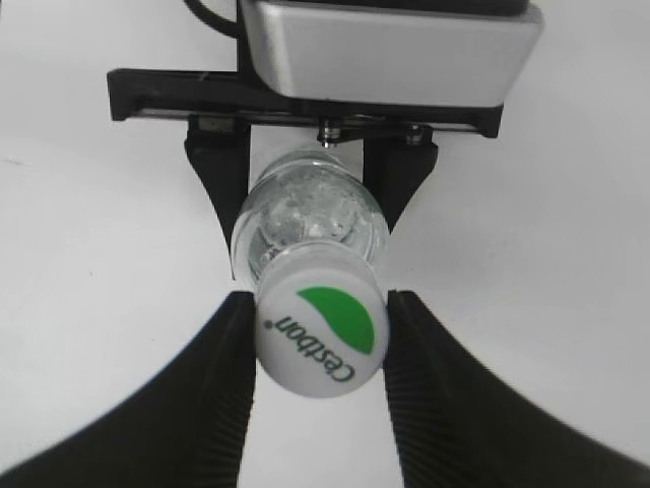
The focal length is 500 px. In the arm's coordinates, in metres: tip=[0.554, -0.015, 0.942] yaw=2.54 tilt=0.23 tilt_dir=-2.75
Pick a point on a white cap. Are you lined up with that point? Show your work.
White cap: at (320, 329)
Spot straight below the gripper: (322, 330)
Offset right in the image ≈ -0.003 m
Offset up in the image ≈ 0.006 m
Image right, in the arm's axes = (cos(yaw), sin(yaw)) = (cos(2.54), sin(2.54)) = (-0.824, 0.566)
Image up, in the arm's axes = (-sin(yaw), cos(yaw)) = (-0.566, -0.824)
Move = offset right · image right + offset up · image up = -0.003 · (-0.824, 0.566) + 0.006 · (-0.566, -0.824) = (-0.001, -0.007) m
Goal = tip + move = (0.554, -0.015) + (-0.001, -0.007) = (0.553, -0.022) m
Distance to move = √((-0.001)² + (-0.007)²) = 0.007 m
Lined up (within 0.02 m)? 0.007 < 0.02, so yes
